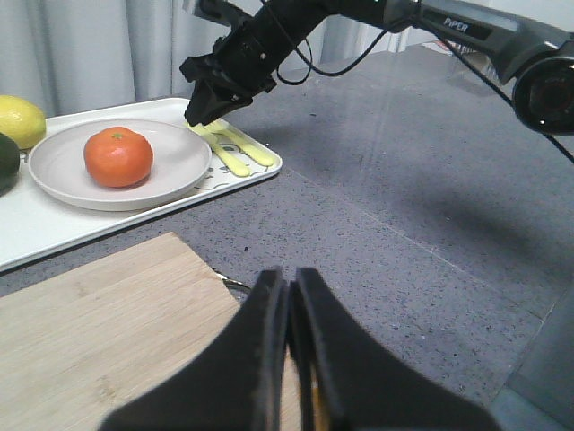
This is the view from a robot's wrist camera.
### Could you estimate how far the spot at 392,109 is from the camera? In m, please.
I'd estimate 0.821m.

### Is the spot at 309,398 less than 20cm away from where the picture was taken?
yes

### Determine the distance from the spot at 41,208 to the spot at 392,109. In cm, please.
Estimated: 60.4cm.

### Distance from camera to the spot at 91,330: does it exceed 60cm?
no

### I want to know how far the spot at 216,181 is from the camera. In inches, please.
The camera is 21.2in from the spot at 216,181.

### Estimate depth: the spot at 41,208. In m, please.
0.455m or so.

